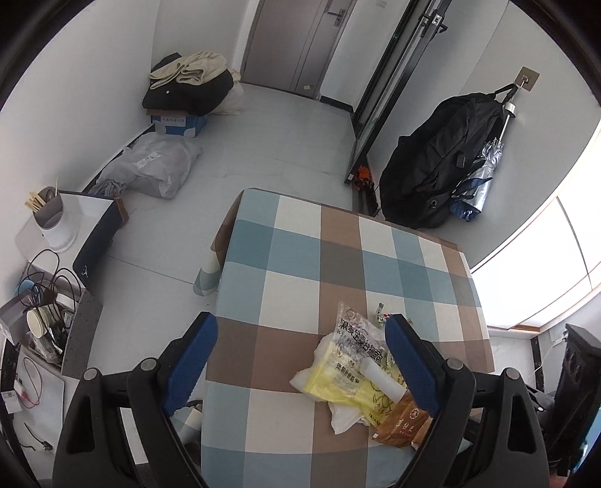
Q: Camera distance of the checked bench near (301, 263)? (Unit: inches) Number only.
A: 10.9
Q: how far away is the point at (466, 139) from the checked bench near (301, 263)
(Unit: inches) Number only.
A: 18.2
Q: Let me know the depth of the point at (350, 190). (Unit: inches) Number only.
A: 45.8
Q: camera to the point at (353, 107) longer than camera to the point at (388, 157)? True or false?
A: true
